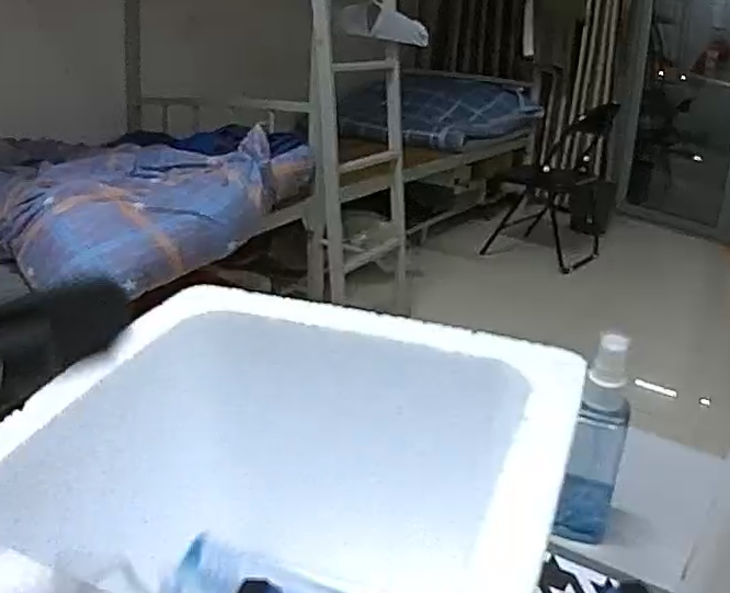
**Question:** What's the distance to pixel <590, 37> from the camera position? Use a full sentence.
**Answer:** The estimated depth of pixel <590, 37> from the camera is 3448 millimetres.

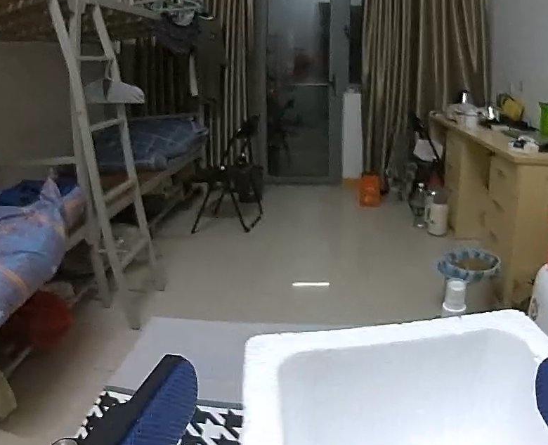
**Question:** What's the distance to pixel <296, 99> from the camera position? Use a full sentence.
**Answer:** The estimated depth of pixel <296, 99> from the camera is 3870 millimetres.

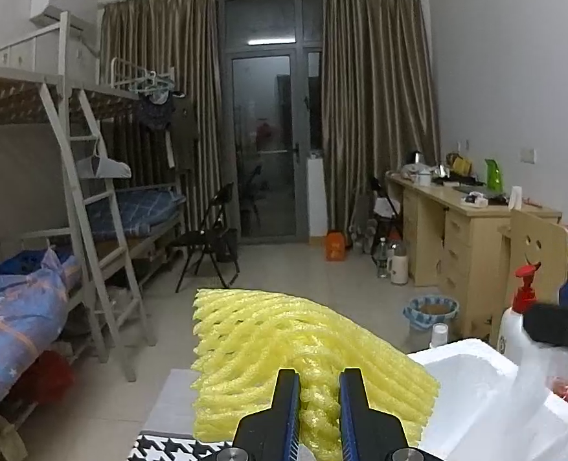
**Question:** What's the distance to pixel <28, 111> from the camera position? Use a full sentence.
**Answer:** The estimated depth of pixel <28, 111> from the camera is 2096 millimetres.

